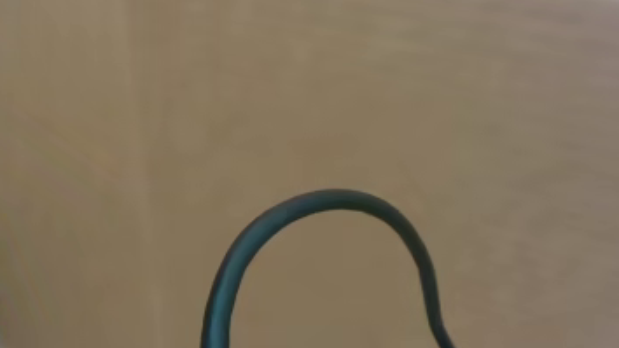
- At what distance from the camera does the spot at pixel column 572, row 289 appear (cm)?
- In this image, the depth of the spot at pixel column 572, row 289 is roughly 25.7 cm.
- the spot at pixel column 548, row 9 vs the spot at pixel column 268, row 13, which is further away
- In terms of distance to the camera, between the spot at pixel column 548, row 9 and the spot at pixel column 268, row 13 the larger belongs to the spot at pixel column 268, row 13.
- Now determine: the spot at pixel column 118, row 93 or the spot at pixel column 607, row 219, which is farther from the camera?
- Of the spot at pixel column 118, row 93 and the spot at pixel column 607, row 219, the one with the larger depth is the spot at pixel column 118, row 93.
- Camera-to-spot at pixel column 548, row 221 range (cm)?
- The image puts the spot at pixel column 548, row 221 at a depth of 24.4 cm.
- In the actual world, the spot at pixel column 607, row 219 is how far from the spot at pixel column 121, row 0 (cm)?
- The direct distance between the spot at pixel column 607, row 219 and the spot at pixel column 121, row 0 works out to 22.5 cm.
